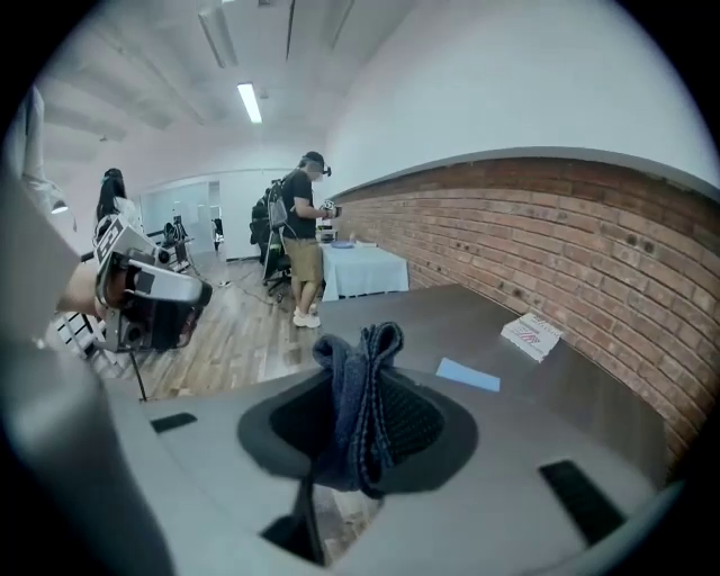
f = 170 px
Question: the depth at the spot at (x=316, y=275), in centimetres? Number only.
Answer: 136.5

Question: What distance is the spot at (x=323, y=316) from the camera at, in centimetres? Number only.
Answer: 56.4

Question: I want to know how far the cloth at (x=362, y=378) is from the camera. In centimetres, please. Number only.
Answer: 8.8

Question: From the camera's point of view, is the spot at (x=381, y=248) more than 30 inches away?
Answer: yes

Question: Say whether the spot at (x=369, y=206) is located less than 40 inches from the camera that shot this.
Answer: no

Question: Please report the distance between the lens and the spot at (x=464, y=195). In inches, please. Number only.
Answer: 30.9

